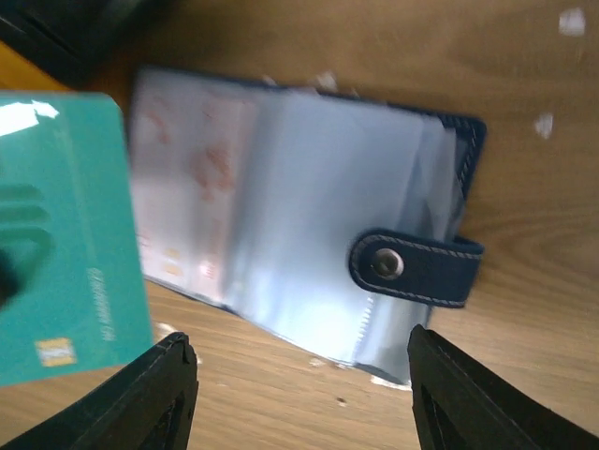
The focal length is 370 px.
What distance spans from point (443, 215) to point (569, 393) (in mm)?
76

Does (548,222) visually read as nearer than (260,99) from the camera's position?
Yes

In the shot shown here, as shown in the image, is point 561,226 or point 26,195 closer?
point 26,195

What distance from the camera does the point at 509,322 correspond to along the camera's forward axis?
0.425 feet

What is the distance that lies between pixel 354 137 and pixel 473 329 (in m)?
0.083

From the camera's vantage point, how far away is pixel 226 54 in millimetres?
159

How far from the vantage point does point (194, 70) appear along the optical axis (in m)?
0.166

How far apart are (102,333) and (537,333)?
143mm

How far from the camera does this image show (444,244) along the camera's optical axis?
0.116 m

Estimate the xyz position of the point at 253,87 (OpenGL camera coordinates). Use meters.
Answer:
(-0.020, 0.057, -0.151)

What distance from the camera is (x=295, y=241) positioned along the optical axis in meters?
0.146

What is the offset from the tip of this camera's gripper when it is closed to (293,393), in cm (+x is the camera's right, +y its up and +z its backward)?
(-0.4, -4.3, -7.1)

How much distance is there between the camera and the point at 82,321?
0.106 metres

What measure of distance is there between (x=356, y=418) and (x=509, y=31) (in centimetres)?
15.8

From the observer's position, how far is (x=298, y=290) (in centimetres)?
14.7

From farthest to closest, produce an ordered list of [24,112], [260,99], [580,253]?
[260,99]
[580,253]
[24,112]

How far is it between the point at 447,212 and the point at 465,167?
1.6 cm

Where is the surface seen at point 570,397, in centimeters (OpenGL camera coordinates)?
(9.3, -5.9, -12.5)

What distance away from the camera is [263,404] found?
0.174m

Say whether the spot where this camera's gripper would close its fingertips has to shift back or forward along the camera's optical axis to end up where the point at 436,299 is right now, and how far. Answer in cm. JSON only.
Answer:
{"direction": "forward", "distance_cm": 2.3}

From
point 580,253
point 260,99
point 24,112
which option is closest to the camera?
point 24,112

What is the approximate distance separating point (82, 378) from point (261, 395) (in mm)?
127

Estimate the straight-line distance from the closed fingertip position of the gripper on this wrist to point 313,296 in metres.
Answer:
0.049

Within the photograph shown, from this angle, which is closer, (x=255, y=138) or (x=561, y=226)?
(x=561, y=226)

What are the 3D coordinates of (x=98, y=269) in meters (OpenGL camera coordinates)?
(-0.057, -0.012, -0.102)

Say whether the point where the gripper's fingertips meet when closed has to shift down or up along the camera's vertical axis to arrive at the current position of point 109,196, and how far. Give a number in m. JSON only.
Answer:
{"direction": "up", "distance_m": 0.041}

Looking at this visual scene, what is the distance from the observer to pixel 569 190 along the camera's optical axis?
118mm
